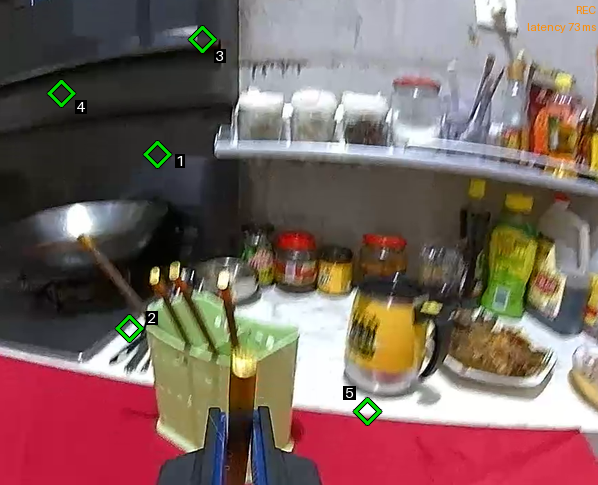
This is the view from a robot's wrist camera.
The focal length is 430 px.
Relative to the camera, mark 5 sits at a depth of 479 mm.
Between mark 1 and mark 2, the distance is 400 mm.
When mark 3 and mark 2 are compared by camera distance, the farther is mark 3.
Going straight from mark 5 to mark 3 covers 710 mm.
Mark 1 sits 870 mm from the camera.
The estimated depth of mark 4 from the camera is 836 mm.
